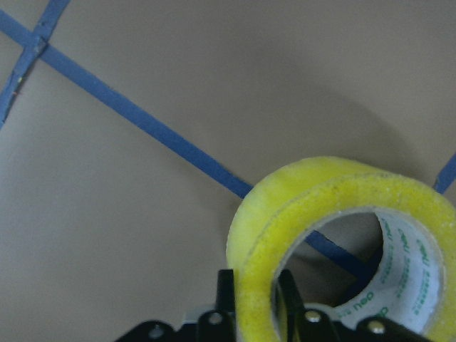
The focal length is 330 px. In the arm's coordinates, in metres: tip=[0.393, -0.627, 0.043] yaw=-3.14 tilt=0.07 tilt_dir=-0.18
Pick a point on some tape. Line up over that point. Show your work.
Tape: pixel (312, 192)
Where the gripper would land: (253, 290)
Offset right in the image ≈ 0.025 m
Offset up in the image ≈ 0.050 m
Image right, in the arm's axes = (cos(yaw), sin(yaw)) = (cos(-3.14), sin(-3.14)) = (-1.000, -0.002)
Image up, in the arm's axes = (-sin(yaw), cos(yaw)) = (0.002, -1.000)
Move = offset right × image right + offset up × image up = 0.025 × (-1.000, -0.002) + 0.050 × (0.002, -1.000) = (-0.025, -0.050) m
New position = tip + move = (0.393, -0.627) + (-0.025, -0.050) = (0.368, -0.677) m
Length of the move = √((-0.025)² + (-0.050)²) = 0.056 m
Lined up already (within 0.02 m)? 0.056 ≥ 0.02, so no
